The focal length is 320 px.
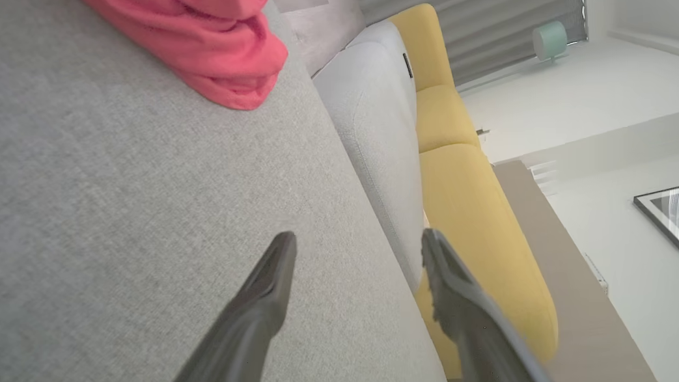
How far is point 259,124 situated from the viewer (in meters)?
0.246

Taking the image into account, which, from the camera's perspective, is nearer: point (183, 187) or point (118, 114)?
point (118, 114)

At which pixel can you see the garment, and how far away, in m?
[200,23], 0.169 m

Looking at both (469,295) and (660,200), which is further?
(660,200)

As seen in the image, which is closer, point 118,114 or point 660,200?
point 118,114

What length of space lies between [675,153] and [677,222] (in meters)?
0.690

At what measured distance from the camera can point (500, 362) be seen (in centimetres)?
5.8

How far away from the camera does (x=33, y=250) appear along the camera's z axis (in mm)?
109

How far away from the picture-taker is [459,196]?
128.6cm

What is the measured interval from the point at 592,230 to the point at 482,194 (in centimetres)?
84.9

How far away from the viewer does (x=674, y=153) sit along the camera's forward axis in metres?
1.749

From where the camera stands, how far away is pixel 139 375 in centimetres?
12.7

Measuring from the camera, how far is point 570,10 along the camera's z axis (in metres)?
3.166

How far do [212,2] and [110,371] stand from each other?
0.169 metres

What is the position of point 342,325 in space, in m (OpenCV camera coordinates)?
(0.003, 0.119, 0.272)

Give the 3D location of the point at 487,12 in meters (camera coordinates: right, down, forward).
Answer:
(1.542, -1.855, 3.289)

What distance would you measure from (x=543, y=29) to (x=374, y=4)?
1.683m

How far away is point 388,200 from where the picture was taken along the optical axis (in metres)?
0.747
